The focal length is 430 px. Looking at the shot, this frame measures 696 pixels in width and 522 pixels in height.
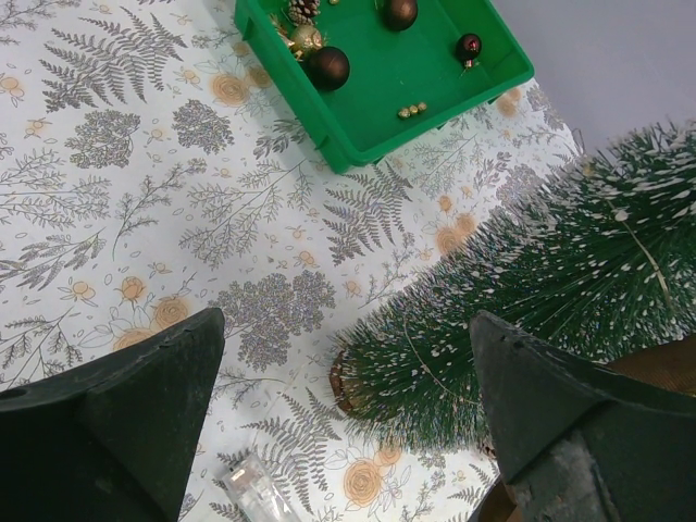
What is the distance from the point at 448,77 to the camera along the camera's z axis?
2.002ft

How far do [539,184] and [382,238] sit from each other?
310 mm

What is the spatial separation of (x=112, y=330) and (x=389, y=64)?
1.527ft

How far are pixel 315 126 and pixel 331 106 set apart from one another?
2.62 inches

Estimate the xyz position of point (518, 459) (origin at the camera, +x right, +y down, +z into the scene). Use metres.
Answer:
(0.042, 0.049, 0.106)

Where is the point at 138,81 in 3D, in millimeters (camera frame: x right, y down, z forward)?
(-211, -184, 419)

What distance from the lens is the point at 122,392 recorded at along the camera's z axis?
0.083 meters

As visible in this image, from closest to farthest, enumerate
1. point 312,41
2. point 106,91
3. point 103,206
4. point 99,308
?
point 99,308
point 103,206
point 106,91
point 312,41

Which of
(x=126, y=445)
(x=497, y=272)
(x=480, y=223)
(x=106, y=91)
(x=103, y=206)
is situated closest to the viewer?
(x=126, y=445)

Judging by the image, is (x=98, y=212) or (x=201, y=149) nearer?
(x=98, y=212)

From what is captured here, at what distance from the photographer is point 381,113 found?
539 mm

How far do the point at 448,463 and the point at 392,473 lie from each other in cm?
6.9

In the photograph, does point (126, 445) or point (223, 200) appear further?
point (223, 200)

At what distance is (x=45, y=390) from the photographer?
0.244 ft

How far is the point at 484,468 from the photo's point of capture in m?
0.466

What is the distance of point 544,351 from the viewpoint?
10.1 cm

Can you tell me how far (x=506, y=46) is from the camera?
1.971 feet

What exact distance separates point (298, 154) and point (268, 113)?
5.7 centimetres

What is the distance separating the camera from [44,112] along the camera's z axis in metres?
0.374

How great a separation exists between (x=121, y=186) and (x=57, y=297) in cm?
11.1

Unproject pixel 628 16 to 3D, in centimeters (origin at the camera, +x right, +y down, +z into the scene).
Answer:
(41.1, -36.6, 61.9)

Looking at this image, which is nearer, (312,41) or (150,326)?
(150,326)

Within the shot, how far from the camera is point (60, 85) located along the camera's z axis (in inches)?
15.21
